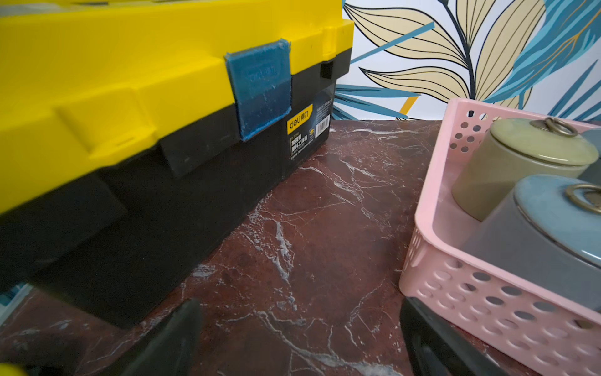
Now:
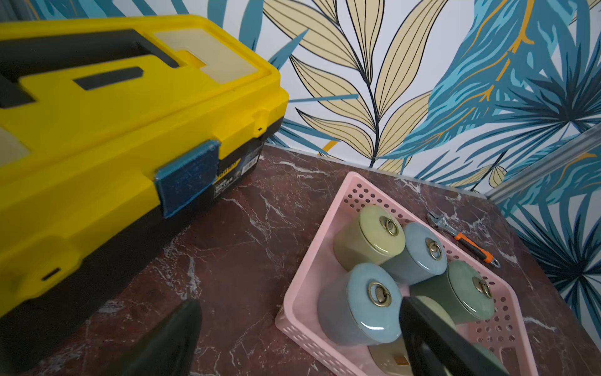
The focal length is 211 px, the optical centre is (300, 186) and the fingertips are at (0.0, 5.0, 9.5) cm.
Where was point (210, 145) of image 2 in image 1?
[279, 43]
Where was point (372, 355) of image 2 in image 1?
out of view
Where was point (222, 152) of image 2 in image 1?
[292, 65]
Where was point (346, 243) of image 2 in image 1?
[477, 181]
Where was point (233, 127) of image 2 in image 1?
[301, 33]
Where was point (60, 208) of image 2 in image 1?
[130, 58]
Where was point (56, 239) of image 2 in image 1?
[127, 92]
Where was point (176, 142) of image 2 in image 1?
[243, 26]
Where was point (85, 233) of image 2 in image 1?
[158, 95]
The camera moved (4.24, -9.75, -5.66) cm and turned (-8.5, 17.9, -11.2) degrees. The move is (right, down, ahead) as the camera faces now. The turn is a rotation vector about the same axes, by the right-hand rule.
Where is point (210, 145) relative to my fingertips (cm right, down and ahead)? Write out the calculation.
Same point in image 1: (279, 43)
Lens distortion: small
Without the rotation = (279, 43) rotated by (8.5, -17.9, 11.2) degrees = (240, -29)
Shift in y = -29 - 145 = -174 px
Pixels from centre = -29 - 186 = -215 px
Depth = (focal length * move down - pixels from centre * move ahead) / shift = (211 * (-9.75) - (-215) * (-5.66)) / (-174) = (-2057.25 - 1216.9) / (-174) = -3274.15 / (-174) = 18.8 cm
Right of the camera ≈ -8.0 cm
Down from the camera ≈ -3.5 cm
Offset = (right, down, depth) - fingertips = (-8.0, -3.5, 18.8) - (0.0, 5.0, 9.5) = (-8.0, -8.5, 9.3) cm
Would closing now pinch that exact spot? no
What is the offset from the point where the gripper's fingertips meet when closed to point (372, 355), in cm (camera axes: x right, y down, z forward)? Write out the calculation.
Same point in image 1: out of view, so can't triangulate
Estimated depth ≈ 28.6 cm
Right of the camera ≈ 9.8 cm
Down from the camera ≈ 21.4 cm
Offset = (right, down, depth) - fingertips = (9.8, 21.4, 28.6) - (0.0, 5.0, 9.5) = (9.8, 16.4, 19.1) cm
Would closing now pinch that exact spot? no
